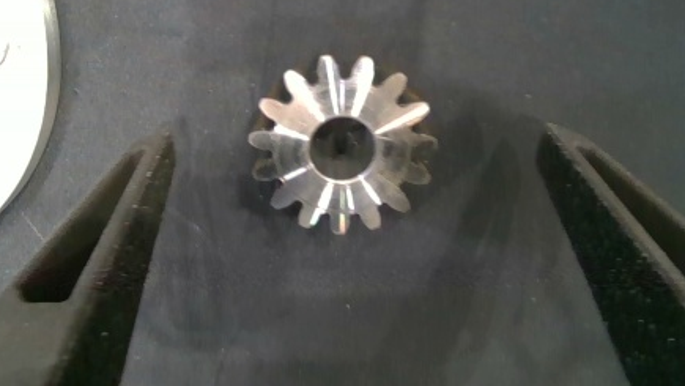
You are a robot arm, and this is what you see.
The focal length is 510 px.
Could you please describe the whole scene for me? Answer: A shiny metal gear with a round hole in its centre rests on a dark, flat surface. Two dark gripper fingers reach in from the left and right edges. Part of a white, rounded object with a grey rim is visible at the upper left.
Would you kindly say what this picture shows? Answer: It shows a metallic toothed gear on a dark surface between two dark gripper fingers.
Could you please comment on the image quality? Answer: The image is slightly soft, with bright reflections on the shiny metal.
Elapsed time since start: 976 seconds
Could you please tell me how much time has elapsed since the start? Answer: 976 seconds
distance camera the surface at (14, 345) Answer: It's 6.8 centimeters away.
